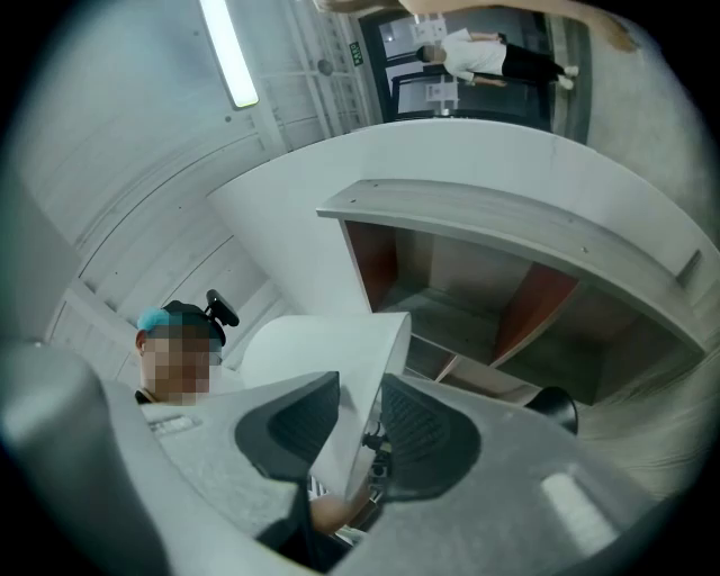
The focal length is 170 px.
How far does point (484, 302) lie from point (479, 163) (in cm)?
26.2

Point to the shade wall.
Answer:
(326,349)

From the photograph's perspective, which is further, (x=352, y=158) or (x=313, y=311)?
(x=313, y=311)

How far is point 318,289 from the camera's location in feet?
2.856

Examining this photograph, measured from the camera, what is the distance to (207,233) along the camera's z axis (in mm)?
1111

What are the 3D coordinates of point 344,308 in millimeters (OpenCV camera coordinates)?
(-84, 99, 846)

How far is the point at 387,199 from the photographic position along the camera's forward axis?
19.6 cm

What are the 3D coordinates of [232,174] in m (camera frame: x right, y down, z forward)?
(-1.135, -1.005, 1.107)

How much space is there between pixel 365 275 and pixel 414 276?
6.13 inches

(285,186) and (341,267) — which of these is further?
(341,267)

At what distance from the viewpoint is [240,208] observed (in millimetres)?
721

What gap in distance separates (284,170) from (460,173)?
1.332 ft

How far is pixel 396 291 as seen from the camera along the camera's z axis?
409 millimetres

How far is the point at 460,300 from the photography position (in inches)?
13.80

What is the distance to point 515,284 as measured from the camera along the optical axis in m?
0.234

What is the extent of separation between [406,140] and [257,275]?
6.114 ft

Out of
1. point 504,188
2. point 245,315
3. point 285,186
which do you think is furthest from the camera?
point 245,315

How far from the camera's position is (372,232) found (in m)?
0.261
